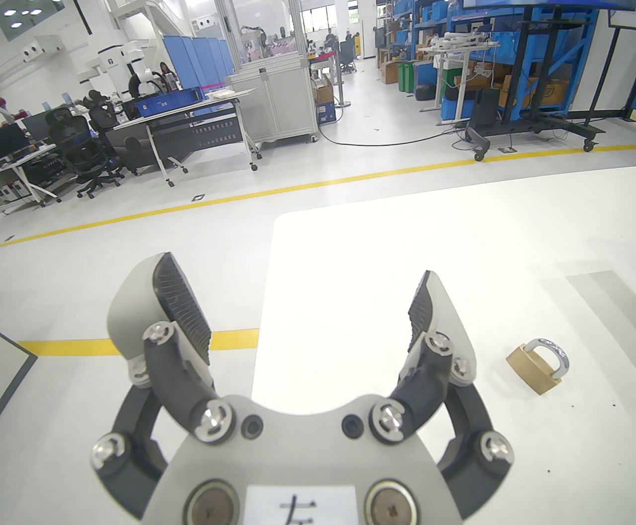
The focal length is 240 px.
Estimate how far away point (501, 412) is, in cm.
22.1
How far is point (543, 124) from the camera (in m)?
1.911
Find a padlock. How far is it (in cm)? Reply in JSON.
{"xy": [530, 367], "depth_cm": 22.6}
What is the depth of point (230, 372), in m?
1.059
